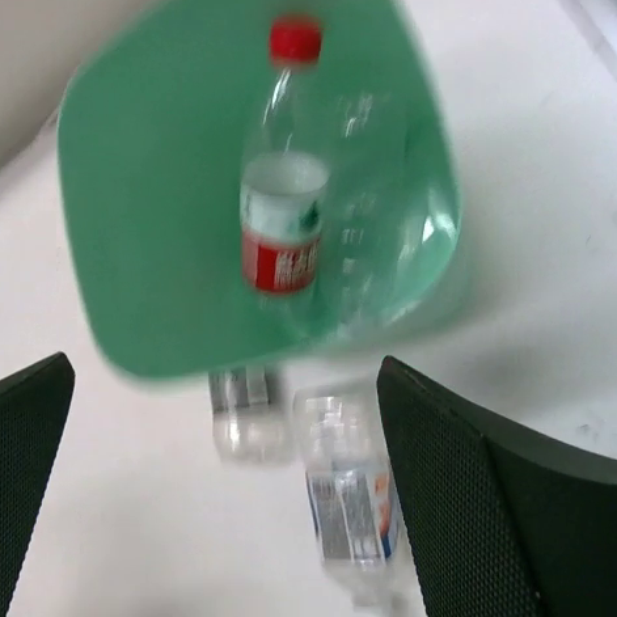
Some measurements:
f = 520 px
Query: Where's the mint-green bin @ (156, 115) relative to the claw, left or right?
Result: left
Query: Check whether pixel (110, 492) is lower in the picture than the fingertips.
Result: yes
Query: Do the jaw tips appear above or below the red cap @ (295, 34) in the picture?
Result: below
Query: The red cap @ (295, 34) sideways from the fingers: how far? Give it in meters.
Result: 0.034 m right
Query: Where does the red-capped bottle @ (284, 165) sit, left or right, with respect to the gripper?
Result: right
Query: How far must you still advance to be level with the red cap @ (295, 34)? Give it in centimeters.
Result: 23.2 cm
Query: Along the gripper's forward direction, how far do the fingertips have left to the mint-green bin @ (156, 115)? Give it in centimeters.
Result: 25.2 cm
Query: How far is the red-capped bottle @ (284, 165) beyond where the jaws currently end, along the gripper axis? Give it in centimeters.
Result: 22.2 cm
